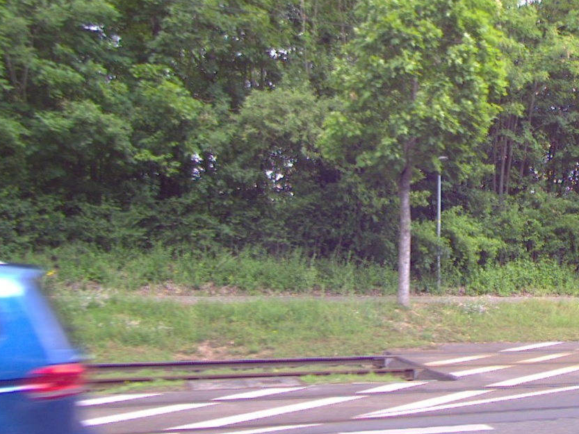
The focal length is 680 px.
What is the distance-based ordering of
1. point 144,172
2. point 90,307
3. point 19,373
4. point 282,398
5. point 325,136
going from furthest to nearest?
point 144,172
point 325,136
point 282,398
point 90,307
point 19,373

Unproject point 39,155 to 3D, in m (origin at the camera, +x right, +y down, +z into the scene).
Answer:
(-6.22, -1.43, 18.95)

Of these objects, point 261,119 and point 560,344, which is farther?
point 261,119

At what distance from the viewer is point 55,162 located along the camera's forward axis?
62.3ft

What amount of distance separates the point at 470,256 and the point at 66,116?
12.2 m

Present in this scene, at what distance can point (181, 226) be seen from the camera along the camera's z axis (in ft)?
66.1

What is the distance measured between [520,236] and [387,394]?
53.8 ft

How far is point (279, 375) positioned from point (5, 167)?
451 inches

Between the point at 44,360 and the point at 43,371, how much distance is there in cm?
6

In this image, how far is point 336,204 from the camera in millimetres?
20798

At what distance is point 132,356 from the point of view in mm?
4023

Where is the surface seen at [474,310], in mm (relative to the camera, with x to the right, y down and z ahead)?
(4414, 2120, 15848)

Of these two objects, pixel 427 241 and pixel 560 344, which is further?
pixel 427 241

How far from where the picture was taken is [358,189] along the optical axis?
20207 mm

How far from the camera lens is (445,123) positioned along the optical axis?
14.2m

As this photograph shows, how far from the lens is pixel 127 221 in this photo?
64.8 feet

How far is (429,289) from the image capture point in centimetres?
1972

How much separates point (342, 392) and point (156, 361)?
4873mm

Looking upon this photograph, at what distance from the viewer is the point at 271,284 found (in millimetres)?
19074

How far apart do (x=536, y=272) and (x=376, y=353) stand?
11878 mm

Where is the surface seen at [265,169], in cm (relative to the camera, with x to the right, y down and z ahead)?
(-59, -127, 1981)

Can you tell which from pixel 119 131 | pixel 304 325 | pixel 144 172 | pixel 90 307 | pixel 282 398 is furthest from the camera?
pixel 144 172

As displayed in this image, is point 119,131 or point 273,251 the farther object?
point 273,251
